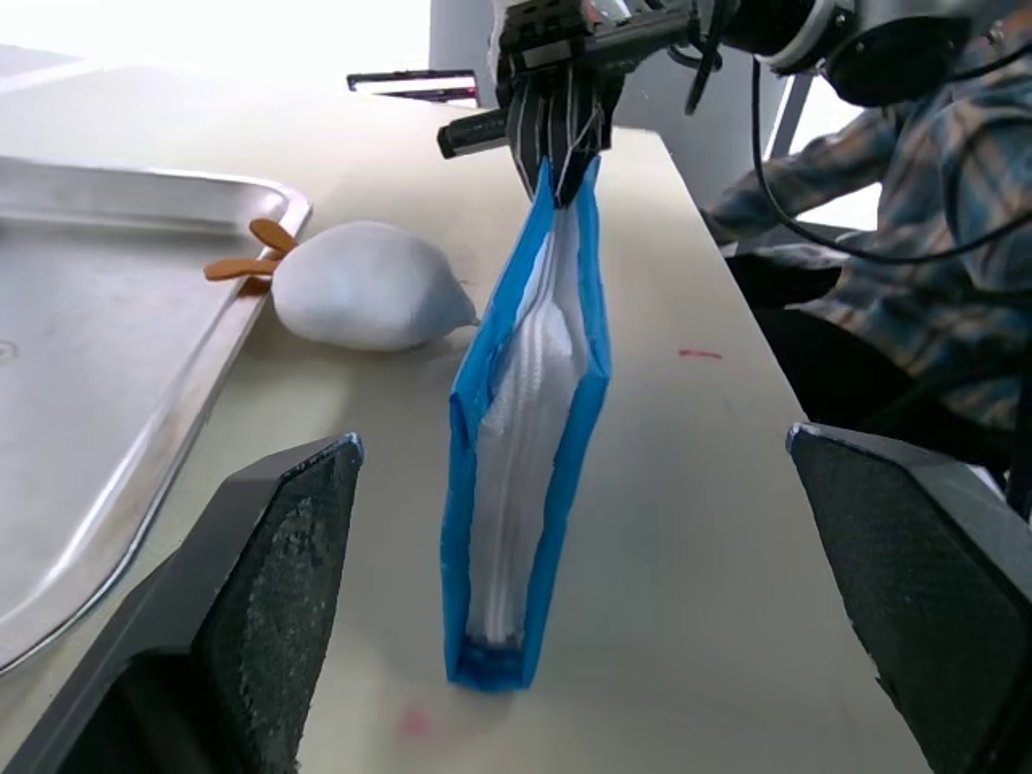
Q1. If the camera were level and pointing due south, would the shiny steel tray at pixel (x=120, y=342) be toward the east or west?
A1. east

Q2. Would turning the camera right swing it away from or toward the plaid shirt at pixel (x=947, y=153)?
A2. toward

